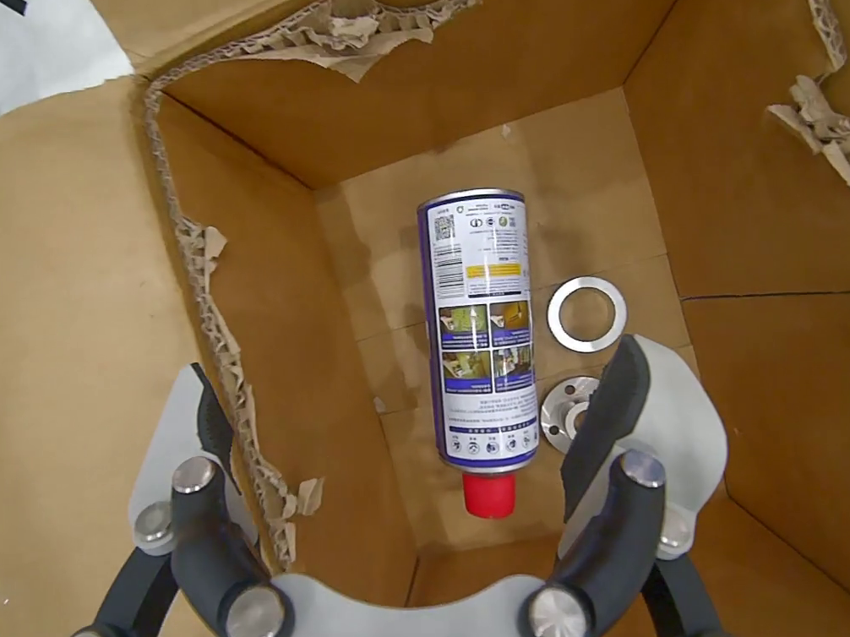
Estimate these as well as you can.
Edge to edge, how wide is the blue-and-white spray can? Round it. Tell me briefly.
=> About 6 cm, judging by the image.
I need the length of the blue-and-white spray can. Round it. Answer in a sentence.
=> That's around 20 cm.
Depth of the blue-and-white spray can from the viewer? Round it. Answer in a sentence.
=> It's 23 cm away.
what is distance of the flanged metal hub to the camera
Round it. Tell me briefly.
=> Depth: 28 cm.
